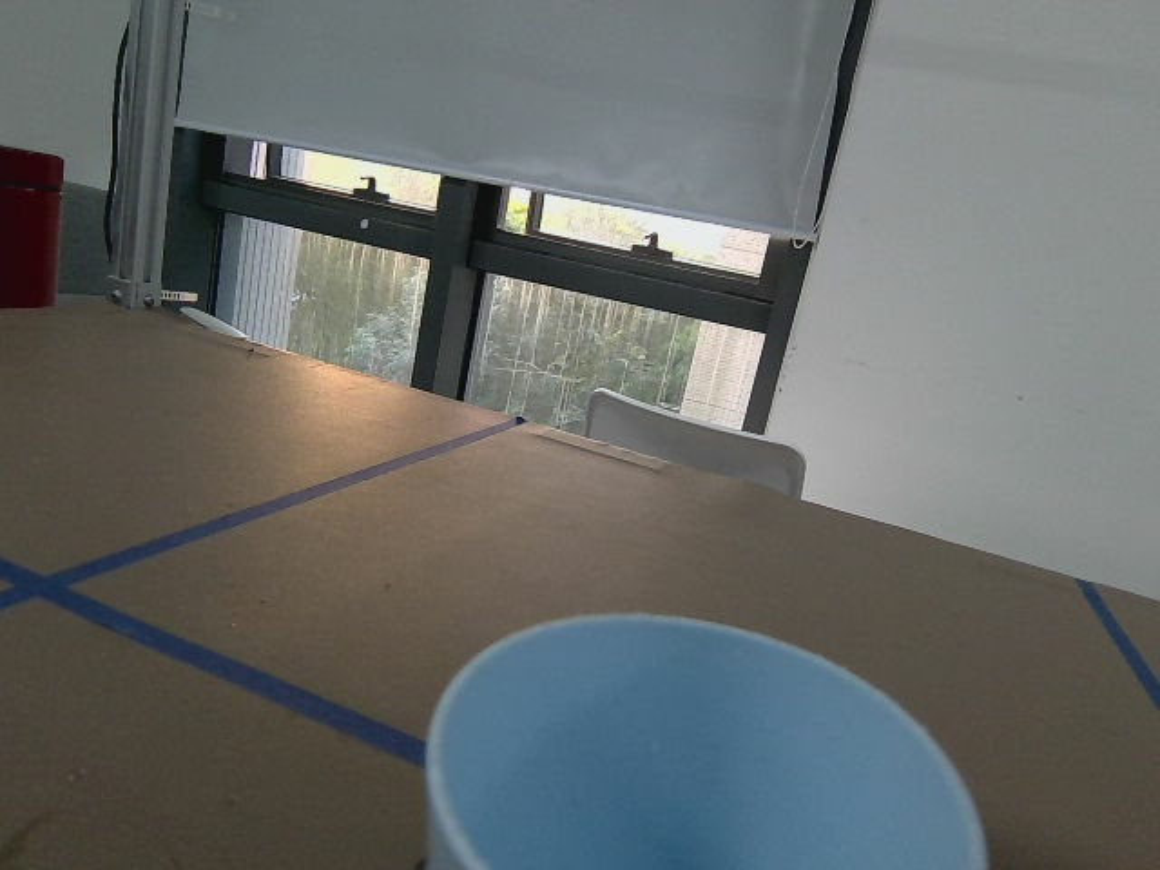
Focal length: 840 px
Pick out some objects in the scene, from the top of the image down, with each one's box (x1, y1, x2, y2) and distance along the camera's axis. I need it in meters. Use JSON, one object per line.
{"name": "white roller blind", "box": [179, 0, 854, 237], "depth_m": 1.829}
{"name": "red container", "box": [0, 147, 63, 308], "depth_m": 0.713}
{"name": "window", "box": [466, 276, 761, 431], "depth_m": 2.203}
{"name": "white chair", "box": [585, 390, 805, 498], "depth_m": 1.229}

